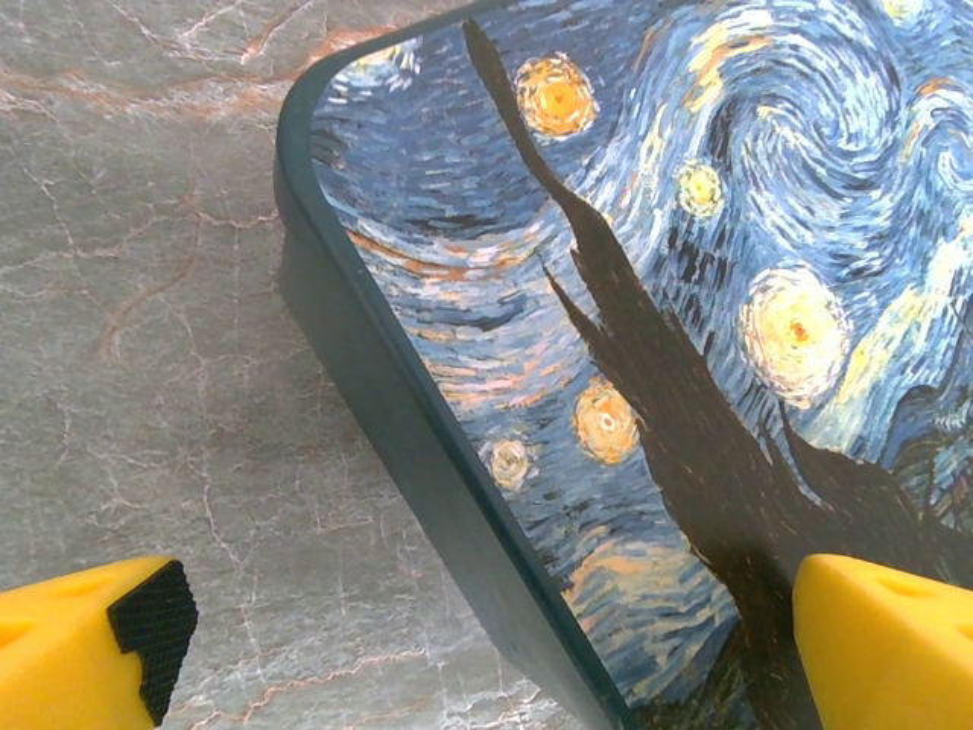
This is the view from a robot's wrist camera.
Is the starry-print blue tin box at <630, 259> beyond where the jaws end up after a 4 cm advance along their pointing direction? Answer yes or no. no
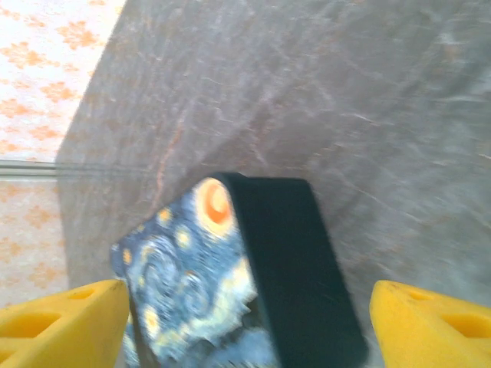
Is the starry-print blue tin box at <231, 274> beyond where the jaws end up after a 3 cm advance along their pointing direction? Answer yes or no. yes
